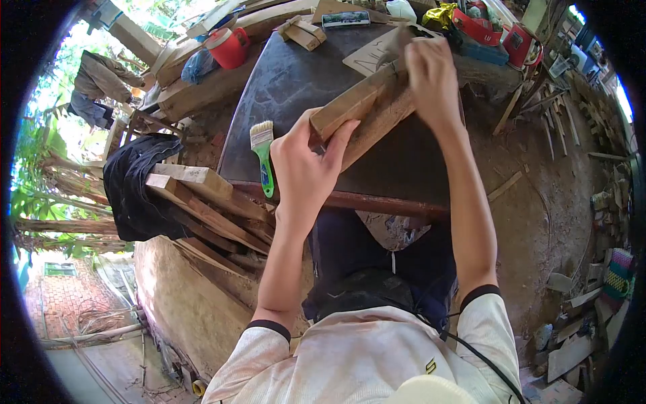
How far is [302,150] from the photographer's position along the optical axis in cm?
21.5

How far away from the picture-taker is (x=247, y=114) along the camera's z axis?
51.1cm

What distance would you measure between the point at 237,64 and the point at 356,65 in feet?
2.671

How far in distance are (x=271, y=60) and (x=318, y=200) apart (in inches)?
22.54

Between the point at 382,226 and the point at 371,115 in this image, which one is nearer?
the point at 371,115

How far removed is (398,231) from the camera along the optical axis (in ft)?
3.553

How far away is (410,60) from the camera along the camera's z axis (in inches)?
7.74

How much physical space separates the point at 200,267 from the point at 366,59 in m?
1.471

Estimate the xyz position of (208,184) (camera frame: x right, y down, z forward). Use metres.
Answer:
(-0.271, -0.055, 0.418)

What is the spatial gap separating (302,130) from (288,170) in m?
0.047

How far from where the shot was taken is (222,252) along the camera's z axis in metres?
0.860

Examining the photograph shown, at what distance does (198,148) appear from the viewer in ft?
4.715

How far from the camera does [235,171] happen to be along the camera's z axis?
1.609 feet

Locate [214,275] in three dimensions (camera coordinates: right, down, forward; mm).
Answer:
(-765, 457, 1208)

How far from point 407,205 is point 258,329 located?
0.375 metres

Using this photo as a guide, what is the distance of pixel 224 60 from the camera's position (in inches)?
30.56

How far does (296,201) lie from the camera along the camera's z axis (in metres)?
0.243

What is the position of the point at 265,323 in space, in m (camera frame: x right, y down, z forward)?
(-0.109, 0.203, 0.315)

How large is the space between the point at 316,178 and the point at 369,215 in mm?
913
